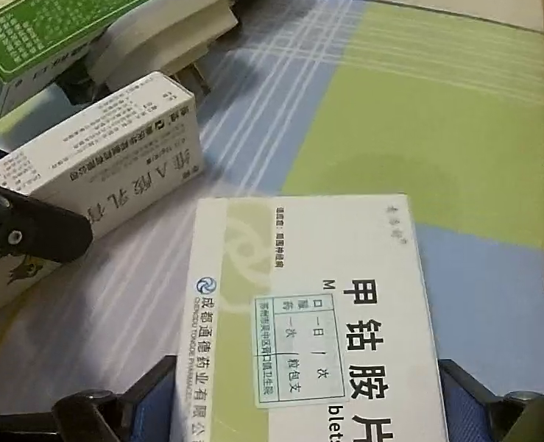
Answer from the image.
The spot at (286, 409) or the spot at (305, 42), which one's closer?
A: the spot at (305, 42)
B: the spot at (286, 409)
B
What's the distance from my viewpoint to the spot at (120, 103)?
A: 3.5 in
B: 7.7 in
B
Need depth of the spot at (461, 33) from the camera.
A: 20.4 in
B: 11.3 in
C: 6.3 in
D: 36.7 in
B
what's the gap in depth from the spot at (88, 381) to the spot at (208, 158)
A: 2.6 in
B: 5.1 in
A
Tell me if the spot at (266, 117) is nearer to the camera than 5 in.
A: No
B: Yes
A
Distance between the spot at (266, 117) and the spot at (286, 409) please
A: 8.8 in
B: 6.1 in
B
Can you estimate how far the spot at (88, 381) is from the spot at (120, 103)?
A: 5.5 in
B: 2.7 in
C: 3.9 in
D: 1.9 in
C
